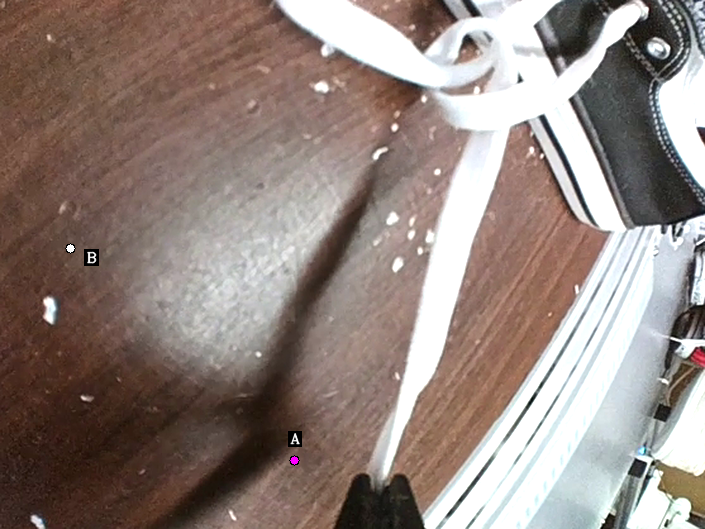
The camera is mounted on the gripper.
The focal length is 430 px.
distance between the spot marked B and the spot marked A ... 8 centimeters
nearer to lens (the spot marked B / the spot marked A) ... the spot marked B
